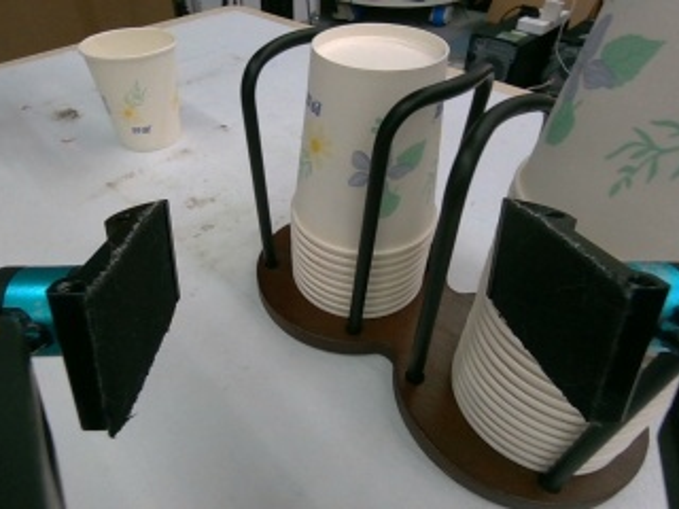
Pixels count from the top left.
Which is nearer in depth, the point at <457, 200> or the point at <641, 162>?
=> The point at <641, 162>
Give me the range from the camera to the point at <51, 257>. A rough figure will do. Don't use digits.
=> Eleven inches
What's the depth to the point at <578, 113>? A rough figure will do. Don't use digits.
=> Five inches
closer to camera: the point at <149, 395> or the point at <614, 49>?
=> The point at <614, 49>
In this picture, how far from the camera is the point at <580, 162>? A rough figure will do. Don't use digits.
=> Five inches
